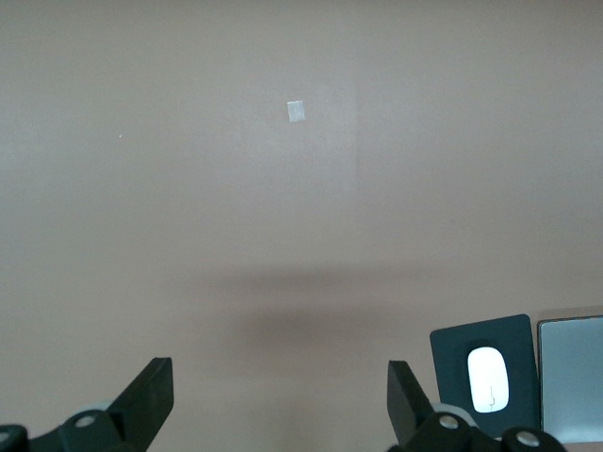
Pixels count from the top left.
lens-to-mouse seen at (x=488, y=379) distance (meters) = 0.573
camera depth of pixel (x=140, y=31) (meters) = 0.551
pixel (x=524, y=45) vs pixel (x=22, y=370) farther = pixel (x=22, y=370)
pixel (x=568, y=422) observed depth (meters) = 0.588
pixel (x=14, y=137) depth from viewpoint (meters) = 0.577
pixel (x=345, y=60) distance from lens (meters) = 0.546
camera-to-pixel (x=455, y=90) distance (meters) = 0.545
